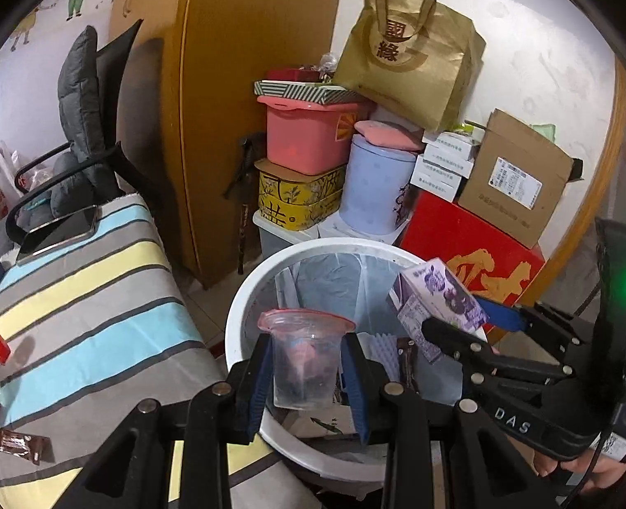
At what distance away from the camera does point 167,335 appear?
6.46 inches

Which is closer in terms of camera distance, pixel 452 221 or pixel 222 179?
pixel 452 221

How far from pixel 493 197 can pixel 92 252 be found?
733 millimetres

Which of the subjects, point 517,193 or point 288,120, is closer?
point 517,193

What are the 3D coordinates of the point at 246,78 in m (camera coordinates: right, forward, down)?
(-0.162, 0.513, -0.448)

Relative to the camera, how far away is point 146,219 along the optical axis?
279 mm

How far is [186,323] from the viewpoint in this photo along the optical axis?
0.592 ft

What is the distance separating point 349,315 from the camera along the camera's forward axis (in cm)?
33.3

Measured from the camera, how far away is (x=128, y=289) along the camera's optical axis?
0.188 m

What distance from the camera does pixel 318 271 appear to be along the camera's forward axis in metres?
0.284

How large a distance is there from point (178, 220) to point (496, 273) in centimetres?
86.5

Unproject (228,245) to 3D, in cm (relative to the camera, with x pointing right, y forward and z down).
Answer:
(-27.6, 80.1, -3.4)

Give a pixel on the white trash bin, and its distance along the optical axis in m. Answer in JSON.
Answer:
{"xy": [244, 305], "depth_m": 0.193}

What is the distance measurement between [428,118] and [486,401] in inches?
21.11

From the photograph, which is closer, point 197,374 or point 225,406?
point 225,406

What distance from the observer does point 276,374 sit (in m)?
0.112

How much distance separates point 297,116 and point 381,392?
0.610m

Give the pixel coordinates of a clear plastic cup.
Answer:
(304, 362)

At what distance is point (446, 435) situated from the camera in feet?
0.187
